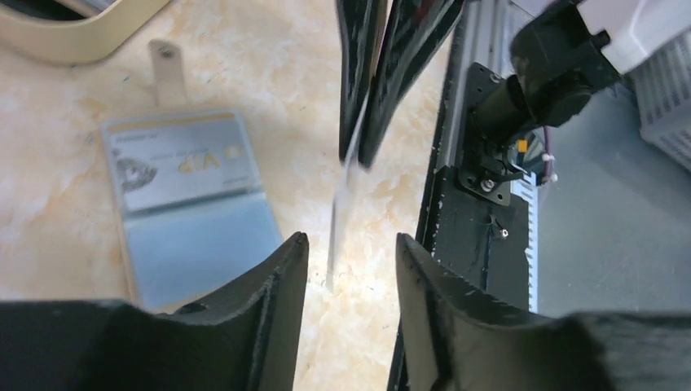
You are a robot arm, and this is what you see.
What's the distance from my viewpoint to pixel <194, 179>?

That's 247 mm.

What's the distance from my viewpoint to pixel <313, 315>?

That's 261 mm.

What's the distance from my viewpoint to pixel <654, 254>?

That's 475 mm.

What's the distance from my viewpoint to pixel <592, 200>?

That's 464 mm.

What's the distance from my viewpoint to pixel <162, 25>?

That's 300 mm.

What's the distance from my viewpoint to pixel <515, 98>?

That's 356 mm.

